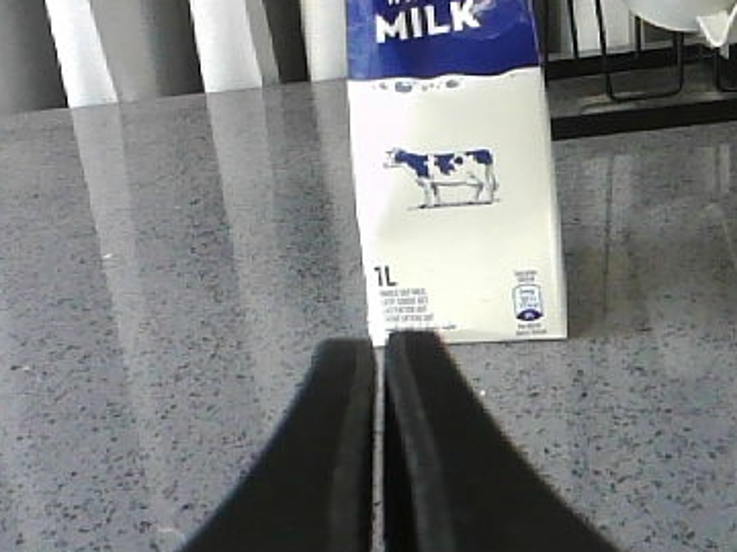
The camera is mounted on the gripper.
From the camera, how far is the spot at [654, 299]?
It's about 15.7 inches away.
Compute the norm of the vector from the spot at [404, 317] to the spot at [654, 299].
It's about 4.1 inches.
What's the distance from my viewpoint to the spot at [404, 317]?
About 14.7 inches from the camera.
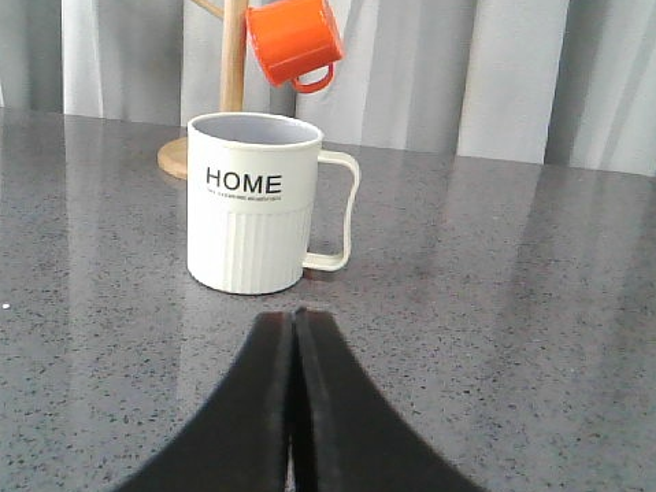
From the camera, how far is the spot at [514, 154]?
It's about 29.7 inches away.
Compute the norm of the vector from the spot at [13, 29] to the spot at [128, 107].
It's about 6.0 inches.
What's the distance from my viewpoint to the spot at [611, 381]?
About 14.7 inches from the camera.
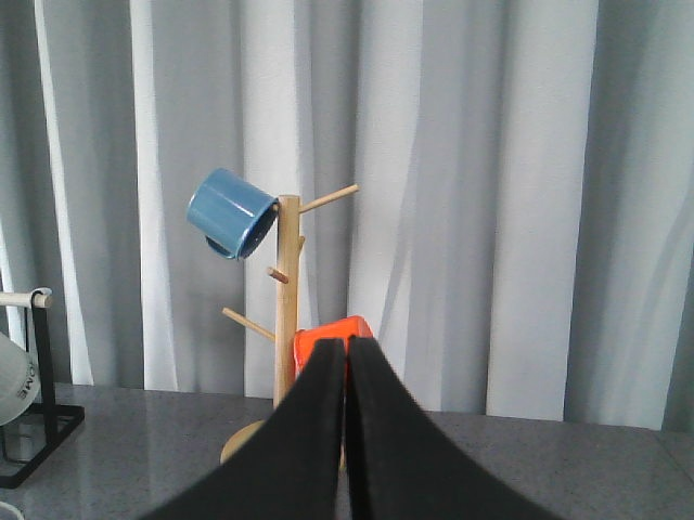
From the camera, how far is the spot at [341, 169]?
It's about 26.1 inches away.
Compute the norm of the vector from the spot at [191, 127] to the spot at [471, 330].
It's about 17.1 inches.
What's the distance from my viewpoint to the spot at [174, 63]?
About 24.7 inches from the camera.
